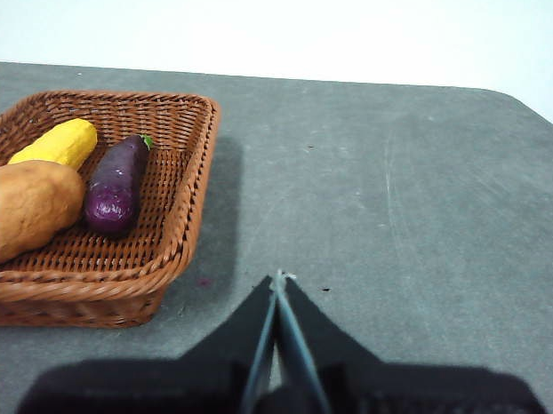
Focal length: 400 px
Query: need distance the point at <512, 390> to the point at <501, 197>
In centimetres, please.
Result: Somewhere around 41.5cm.
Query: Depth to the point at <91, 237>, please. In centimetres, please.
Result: Depth: 30.8cm.
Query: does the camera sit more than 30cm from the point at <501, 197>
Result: Yes
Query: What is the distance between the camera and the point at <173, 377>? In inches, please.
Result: Roughly 2.1in.
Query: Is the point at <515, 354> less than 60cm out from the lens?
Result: Yes
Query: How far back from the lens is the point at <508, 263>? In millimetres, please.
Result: Roughly 329mm from the viewpoint.
